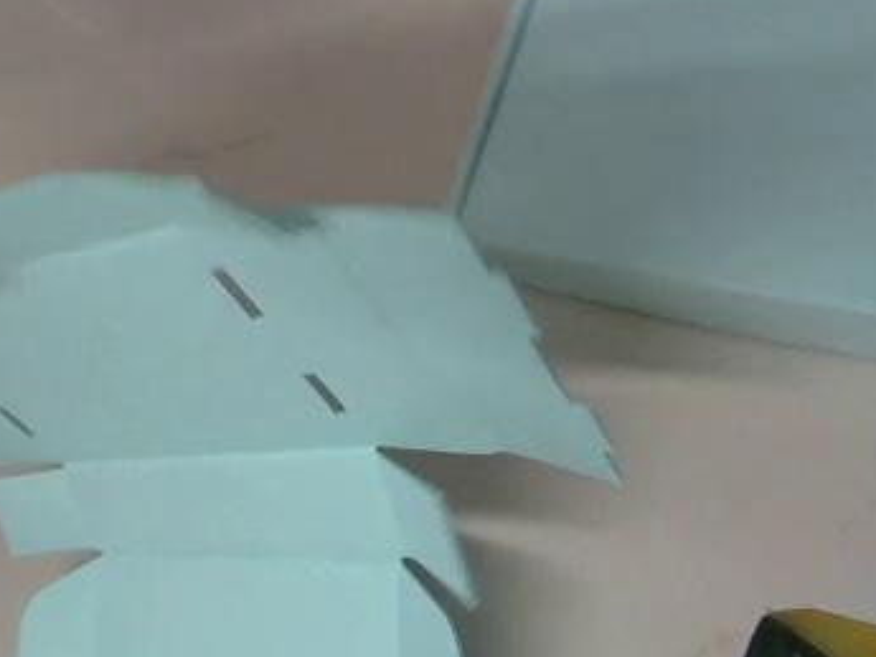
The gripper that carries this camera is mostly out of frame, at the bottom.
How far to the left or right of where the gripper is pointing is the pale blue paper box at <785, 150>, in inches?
Looks like 4.8 in right.
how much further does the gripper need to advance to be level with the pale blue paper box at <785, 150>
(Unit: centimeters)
19.1 cm ahead.
